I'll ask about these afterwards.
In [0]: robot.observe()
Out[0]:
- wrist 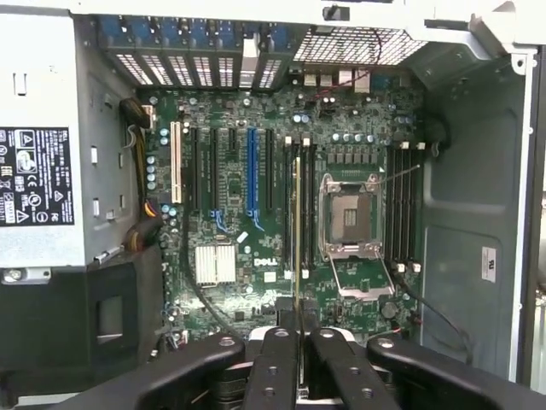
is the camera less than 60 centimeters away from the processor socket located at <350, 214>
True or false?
true

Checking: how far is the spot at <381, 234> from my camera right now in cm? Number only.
40.1

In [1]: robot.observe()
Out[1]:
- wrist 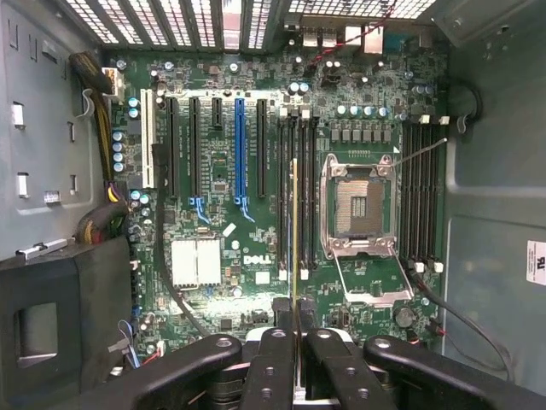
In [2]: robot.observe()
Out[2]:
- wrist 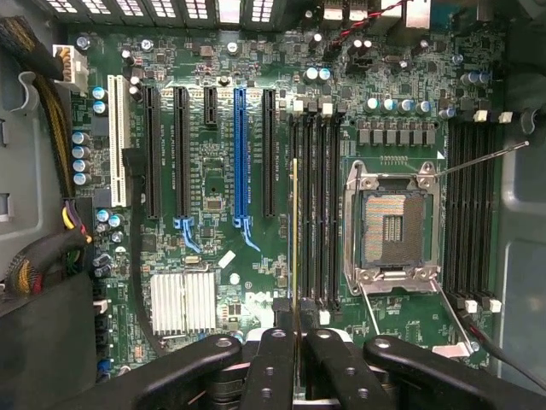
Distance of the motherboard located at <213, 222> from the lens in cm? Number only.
24.3

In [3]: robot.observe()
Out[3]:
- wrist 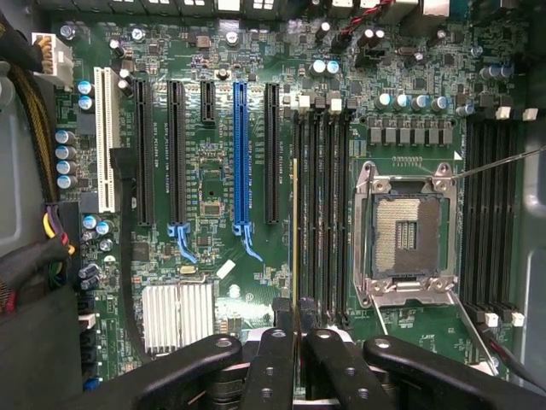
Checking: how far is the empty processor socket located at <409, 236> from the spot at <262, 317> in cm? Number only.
11.7

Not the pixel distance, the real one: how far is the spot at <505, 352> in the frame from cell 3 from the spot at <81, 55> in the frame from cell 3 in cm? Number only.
33.1

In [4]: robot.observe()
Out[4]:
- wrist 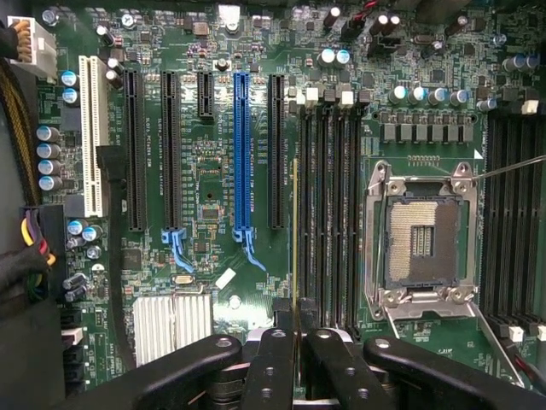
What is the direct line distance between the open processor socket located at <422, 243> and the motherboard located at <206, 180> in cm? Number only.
14.4

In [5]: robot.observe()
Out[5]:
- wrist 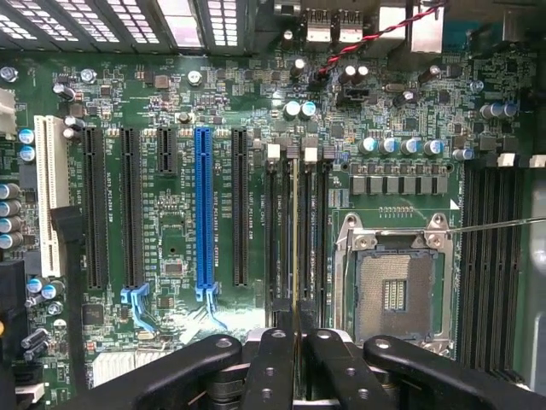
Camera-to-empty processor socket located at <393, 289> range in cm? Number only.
20.9

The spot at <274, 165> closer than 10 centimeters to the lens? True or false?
false

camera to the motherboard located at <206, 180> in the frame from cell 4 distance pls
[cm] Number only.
20.1

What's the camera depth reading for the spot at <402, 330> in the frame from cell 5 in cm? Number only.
21.0

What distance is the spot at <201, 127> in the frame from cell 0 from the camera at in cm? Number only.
36.8

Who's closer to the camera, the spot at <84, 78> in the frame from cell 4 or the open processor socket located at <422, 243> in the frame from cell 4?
spot at <84, 78> in the frame from cell 4

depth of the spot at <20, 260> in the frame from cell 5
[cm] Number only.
18.7

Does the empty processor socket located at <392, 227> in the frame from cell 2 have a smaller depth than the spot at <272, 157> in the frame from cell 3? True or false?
false

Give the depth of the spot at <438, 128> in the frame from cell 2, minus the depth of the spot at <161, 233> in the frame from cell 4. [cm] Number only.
6.3

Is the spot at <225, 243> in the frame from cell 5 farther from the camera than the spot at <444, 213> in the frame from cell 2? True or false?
false

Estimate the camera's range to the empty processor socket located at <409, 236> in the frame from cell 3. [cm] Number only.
23.7

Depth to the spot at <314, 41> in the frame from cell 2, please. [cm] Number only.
23.1

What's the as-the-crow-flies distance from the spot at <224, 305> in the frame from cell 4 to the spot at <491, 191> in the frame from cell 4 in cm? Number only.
18.6

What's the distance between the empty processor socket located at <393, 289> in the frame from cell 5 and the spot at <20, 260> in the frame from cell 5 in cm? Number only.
22.0

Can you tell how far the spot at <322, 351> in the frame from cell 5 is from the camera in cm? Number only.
9.9

